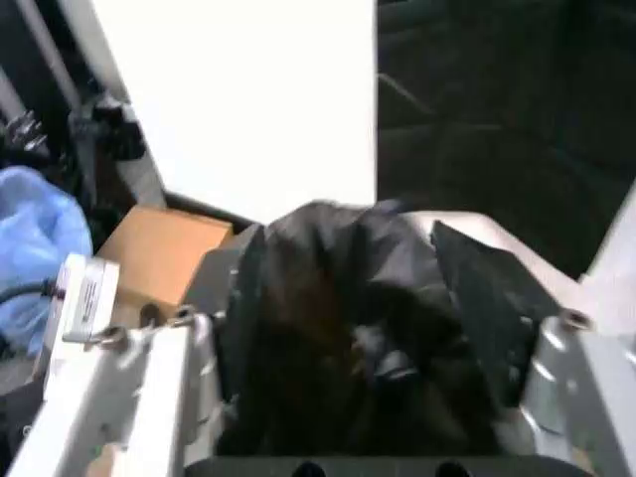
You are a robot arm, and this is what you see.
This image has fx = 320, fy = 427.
[INFO] the surface at x=365, y=148 distance from lens: 0.523 m
[INFO] closer to camera (the surface at x=48, y=80 vs the surface at x=559, y=250): the surface at x=559, y=250
[INFO] shallower of the surface at x=115, y=209 and the surface at x=479, y=134: the surface at x=479, y=134
[INFO] range to the surface at x=182, y=79: 0.631 m
[INFO] range the surface at x=48, y=80 to the surface at x=365, y=148: 1.011 m
[INFO] the surface at x=335, y=58 observed depth: 0.466 m
